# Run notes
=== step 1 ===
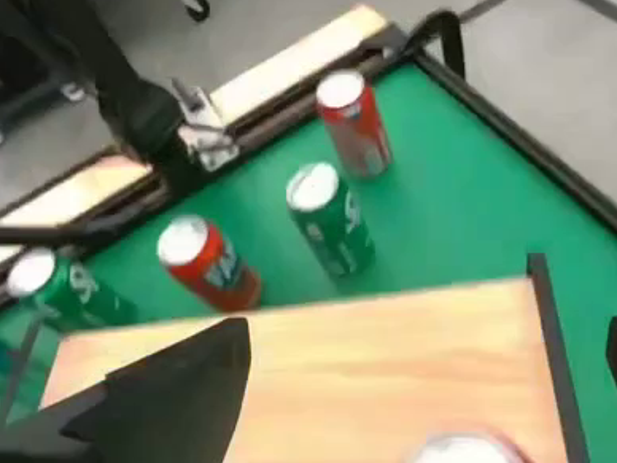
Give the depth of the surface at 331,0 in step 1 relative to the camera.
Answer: Maybe 247.7 centimetres.
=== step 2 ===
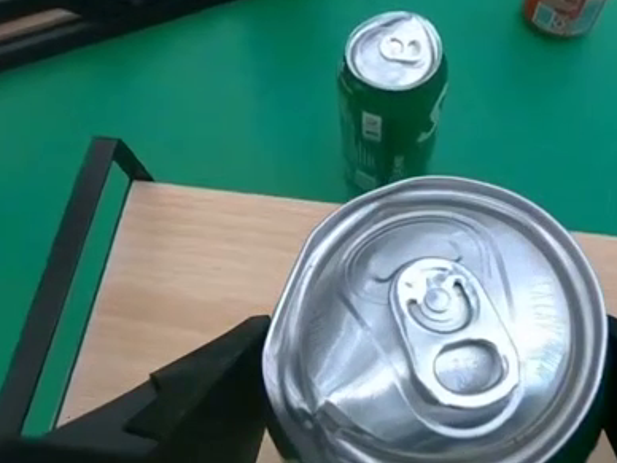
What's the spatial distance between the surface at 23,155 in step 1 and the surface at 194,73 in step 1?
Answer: 86.7 centimetres or so.
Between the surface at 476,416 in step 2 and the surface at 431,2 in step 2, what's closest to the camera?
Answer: The surface at 476,416 in step 2 sits closer.
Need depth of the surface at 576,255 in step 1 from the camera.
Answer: I'd estimate 50.0 centimetres.
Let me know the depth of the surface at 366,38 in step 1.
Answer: I'd say 78.3 centimetres.
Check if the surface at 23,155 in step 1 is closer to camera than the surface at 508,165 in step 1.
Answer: no
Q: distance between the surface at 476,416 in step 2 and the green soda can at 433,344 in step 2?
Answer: 1.3 centimetres or so.
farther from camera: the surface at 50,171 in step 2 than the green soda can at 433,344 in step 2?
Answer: yes
